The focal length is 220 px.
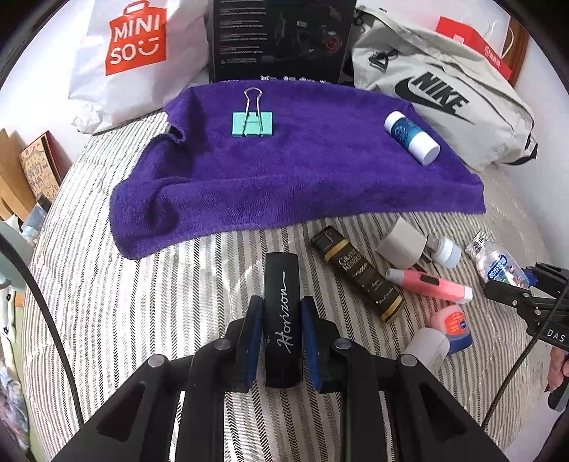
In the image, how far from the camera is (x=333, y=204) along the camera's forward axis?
0.500 feet

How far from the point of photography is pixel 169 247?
0.477 feet

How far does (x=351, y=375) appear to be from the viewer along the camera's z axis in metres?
0.061

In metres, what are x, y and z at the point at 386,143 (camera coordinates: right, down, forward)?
(0.131, -0.130, 0.229)

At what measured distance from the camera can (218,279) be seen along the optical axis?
0.137 metres

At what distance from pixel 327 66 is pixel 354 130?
15.8cm

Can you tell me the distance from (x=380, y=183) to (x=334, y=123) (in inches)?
5.60

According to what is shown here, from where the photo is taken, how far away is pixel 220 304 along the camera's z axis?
12.9 cm

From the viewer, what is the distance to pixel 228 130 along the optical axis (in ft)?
0.680

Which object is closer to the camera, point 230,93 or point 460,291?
point 460,291

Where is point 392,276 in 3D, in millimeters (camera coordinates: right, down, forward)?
(78, 21, 137)

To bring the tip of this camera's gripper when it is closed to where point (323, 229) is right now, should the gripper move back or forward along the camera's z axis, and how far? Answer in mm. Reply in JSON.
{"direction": "forward", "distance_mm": 21}

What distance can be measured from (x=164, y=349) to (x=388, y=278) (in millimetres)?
156

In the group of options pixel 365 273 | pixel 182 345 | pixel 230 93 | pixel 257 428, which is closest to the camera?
pixel 257 428

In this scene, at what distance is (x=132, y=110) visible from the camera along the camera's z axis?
0.212m

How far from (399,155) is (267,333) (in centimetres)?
24.2

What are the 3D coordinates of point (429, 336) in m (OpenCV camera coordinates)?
(0.091, 0.055, 0.104)

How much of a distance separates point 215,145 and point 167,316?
162 millimetres

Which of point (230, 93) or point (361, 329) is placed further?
point (230, 93)

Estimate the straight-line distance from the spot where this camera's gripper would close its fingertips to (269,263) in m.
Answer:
0.026

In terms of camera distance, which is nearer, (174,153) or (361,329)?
(361,329)

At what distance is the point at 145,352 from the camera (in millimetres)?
108

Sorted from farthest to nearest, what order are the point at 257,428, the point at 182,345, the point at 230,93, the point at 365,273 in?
the point at 230,93 > the point at 365,273 > the point at 182,345 > the point at 257,428

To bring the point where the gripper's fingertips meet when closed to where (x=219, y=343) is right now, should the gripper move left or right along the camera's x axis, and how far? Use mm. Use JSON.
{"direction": "left", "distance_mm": 24}

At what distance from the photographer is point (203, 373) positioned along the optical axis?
0.061 m

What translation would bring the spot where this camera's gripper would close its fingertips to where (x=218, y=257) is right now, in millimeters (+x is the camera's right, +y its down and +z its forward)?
(-42, -27, 13)

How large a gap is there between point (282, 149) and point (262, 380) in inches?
7.58
